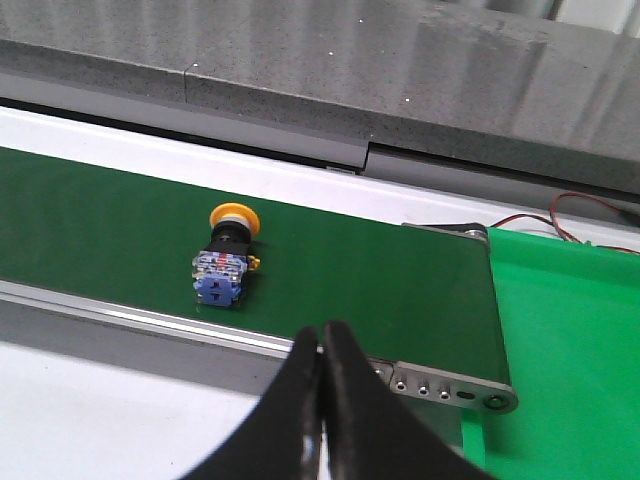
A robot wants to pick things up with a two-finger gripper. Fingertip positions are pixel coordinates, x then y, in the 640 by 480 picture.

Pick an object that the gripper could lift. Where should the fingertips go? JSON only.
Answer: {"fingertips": [[187, 254], [276, 275]]}

